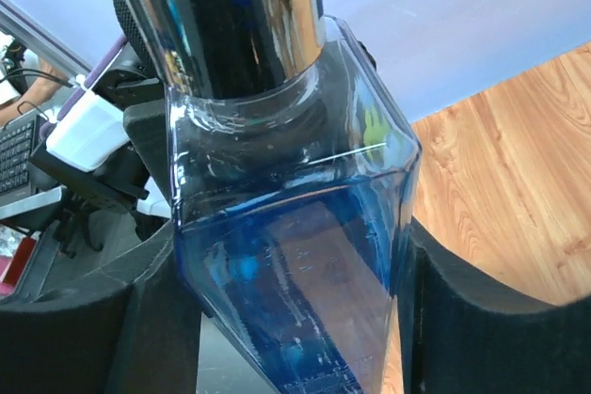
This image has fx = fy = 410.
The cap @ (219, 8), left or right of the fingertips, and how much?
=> Left 1.6 cm.
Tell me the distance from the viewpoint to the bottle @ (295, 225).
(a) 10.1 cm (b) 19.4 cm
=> (a) 10.1 cm
